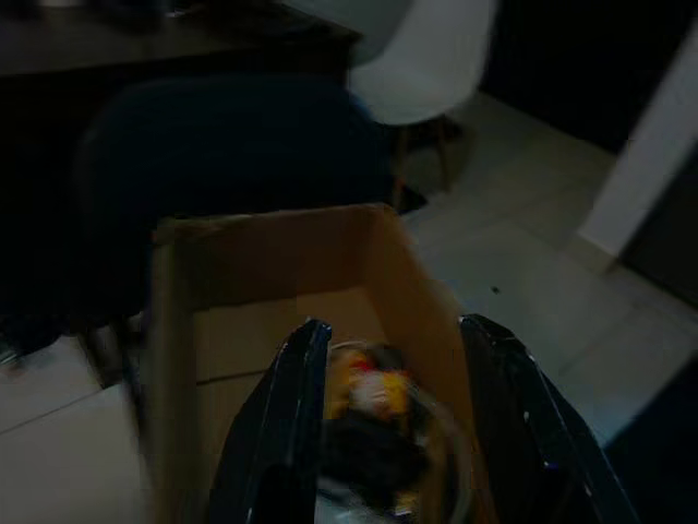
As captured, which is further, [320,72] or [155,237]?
[320,72]

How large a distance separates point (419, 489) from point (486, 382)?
452mm

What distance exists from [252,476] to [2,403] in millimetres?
1209

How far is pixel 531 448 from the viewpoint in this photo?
7.1 cm

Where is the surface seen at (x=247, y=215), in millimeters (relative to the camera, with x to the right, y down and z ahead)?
(-146, -69, 609)

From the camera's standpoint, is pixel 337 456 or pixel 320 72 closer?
pixel 337 456

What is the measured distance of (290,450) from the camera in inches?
2.71

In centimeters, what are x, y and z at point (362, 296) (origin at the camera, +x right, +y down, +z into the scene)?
(1.6, 5.2, 75.5)

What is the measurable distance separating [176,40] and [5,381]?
0.85 metres

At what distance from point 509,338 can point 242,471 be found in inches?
2.26

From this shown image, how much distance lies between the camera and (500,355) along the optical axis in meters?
0.09

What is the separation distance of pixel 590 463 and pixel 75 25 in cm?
101.8

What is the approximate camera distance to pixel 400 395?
0.57 meters

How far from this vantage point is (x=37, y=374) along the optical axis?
3.368 ft

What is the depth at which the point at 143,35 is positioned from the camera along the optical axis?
78.9cm

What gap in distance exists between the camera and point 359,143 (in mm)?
659

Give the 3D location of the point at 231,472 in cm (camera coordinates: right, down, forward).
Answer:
(-1.9, 3.2, 6.9)

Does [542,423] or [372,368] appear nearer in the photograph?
[542,423]

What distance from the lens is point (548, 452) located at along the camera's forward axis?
0.223 feet

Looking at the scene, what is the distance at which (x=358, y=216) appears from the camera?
0.67 m

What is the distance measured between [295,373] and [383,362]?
22.24 inches

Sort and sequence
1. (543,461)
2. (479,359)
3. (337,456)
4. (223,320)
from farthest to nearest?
(223,320) > (337,456) > (479,359) > (543,461)

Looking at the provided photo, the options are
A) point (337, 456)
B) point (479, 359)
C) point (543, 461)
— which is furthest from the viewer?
point (337, 456)
